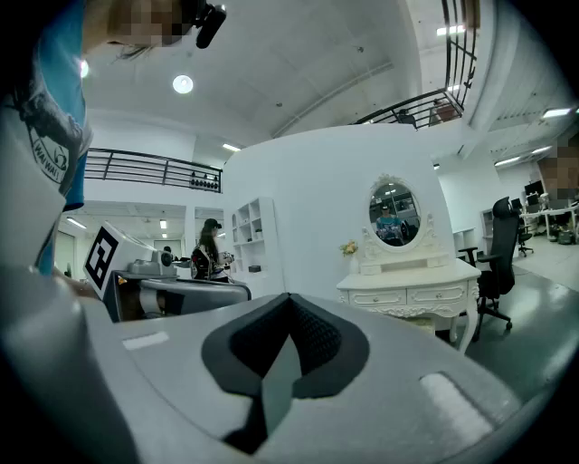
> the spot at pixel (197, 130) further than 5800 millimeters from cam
no
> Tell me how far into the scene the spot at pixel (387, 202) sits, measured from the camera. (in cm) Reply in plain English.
The camera sees the spot at pixel (387, 202) at a depth of 105.8 centimeters.
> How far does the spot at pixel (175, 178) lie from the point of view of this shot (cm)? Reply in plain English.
The camera sees the spot at pixel (175, 178) at a depth of 250.4 centimeters.
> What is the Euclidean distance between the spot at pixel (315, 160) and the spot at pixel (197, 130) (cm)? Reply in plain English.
The 3D distance between the spot at pixel (315, 160) and the spot at pixel (197, 130) comes to 373.1 centimeters.
